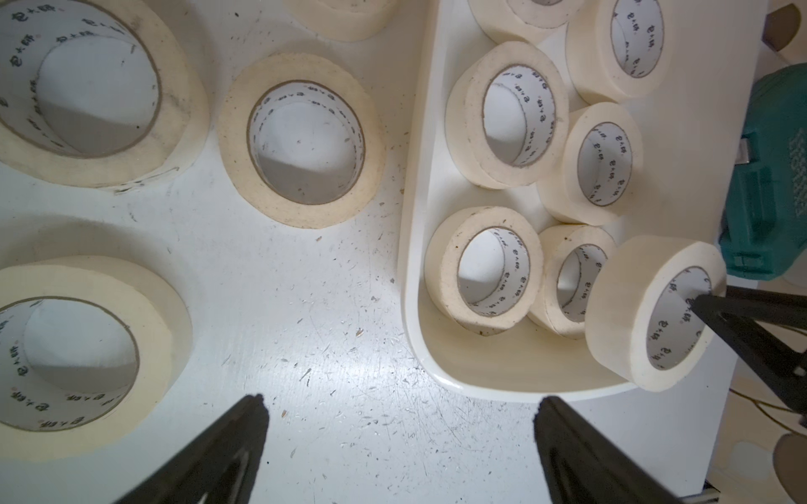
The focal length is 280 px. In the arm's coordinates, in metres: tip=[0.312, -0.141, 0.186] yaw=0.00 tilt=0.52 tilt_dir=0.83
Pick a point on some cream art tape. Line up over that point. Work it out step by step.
Cream art tape: at (517, 69)
Going straight down, the gripper lands at: (333, 293)
Gap right in the picture ≈ 0.157 m
Gap up in the picture ≈ 0.187 m
Picture right, in the arm's axes = (cos(yaw), sin(yaw)) = (cos(0.00), sin(0.00)) = (1.000, 0.000)
Picture up, in the arm's axes = (-sin(yaw), cos(yaw)) = (0.000, 1.000)
Move = gap right × picture right + gap up × picture up = 0.157 × (1.000, 0.000) + 0.187 × (0.000, 1.000) = (0.157, 0.187) m
New position = tip + move = (0.312, -0.141) + (0.157, 0.187) = (0.469, 0.046) m
Distance to move = √(0.157² + 0.187²) = 0.244 m
Lined up before the move (within 0.02 m)? 0.244 ≥ 0.02, so no
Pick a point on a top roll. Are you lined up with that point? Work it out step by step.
Top roll: at (620, 35)
Going straight down, the gripper lands at: (333, 293)
Gap right in the picture ≈ 0.315 m
Gap up in the picture ≈ 0.254 m
Picture right, in the arm's axes = (cos(yaw), sin(yaw)) = (cos(0.00), sin(0.00)) = (1.000, 0.000)
Picture up, in the arm's axes = (-sin(yaw), cos(yaw)) = (0.000, 1.000)
Move = gap right × picture right + gap up × picture up = 0.315 × (1.000, 0.000) + 0.254 × (0.000, 1.000) = (0.315, 0.254) m
New position = tip + move = (0.312, -0.141) + (0.315, 0.254) = (0.627, 0.113) m
Distance to move = √(0.315² + 0.254²) = 0.405 m
Lined up (within 0.02 m)? 0.405 ≥ 0.02, so no
